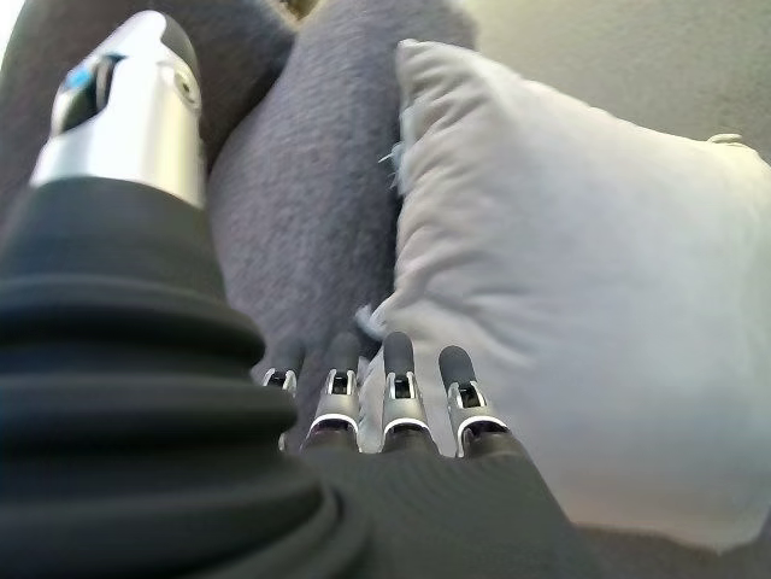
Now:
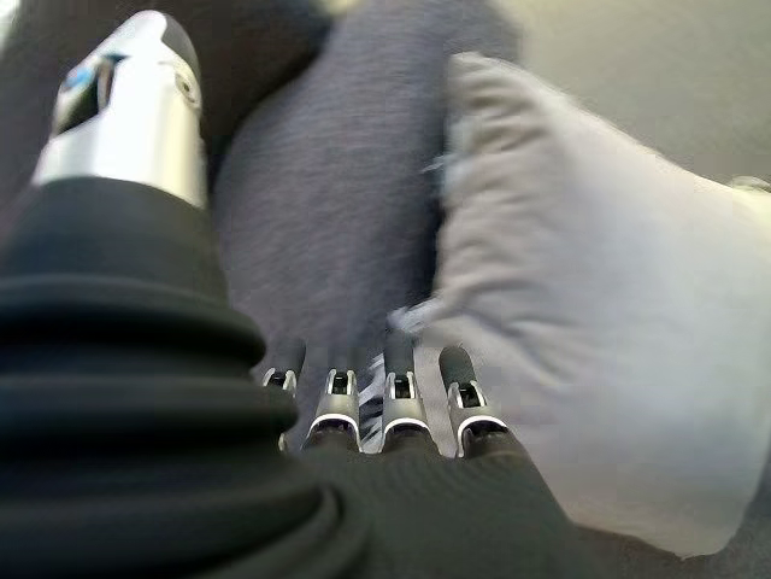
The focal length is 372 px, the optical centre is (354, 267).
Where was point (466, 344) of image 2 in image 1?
[427, 330]
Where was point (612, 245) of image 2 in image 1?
[561, 206]
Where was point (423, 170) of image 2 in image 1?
[376, 163]
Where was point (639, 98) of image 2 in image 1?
[605, 77]
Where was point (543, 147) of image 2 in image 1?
[482, 115]
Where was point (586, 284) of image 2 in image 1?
[537, 248]
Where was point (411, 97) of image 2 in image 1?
[353, 92]
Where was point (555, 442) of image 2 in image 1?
[529, 423]
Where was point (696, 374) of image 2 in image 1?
[681, 337]
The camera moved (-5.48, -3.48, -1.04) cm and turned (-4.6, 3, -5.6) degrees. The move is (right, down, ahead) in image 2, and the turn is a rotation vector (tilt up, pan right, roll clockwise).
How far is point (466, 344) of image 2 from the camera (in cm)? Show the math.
Same point in image 1: (427, 330)
Lens distortion: small
Without the rotation = (427, 330) rotated by (4.6, -3, 5.6) degrees = (401, 305)
Shift in x = 401 − 466 = -65 px
Pixels from centre = 401 − 354 = 47 px
Depth = (focal length × move right − pixels from centre × move ahead) ÷ shift = (372 × (-5.48) − 47 × (-1.04)) ÷ (-65) = (-2038.56 − (-48.88)) ÷ (-65) = -1989.68 ÷ (-65) = 30.6 cm
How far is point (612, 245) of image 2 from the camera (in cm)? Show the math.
Same point in image 1: (561, 206)
Lens distortion: small
Without the rotation = (561, 206) rotated by (4.6, -3, 5.6) degrees = (545, 196)
Shift in x = 545 − 612 = -67 px
Pixels from centre = 545 − 354 = 191 px
Depth = (focal length × move right − pixels from centre × move ahead) ÷ shift = (372 × (-5.48) − 191 × (-1.04)) ÷ (-67) = (-2038.56 − (-198.64)) ÷ (-67) = -1839.92 ÷ (-67) = 27.5 cm
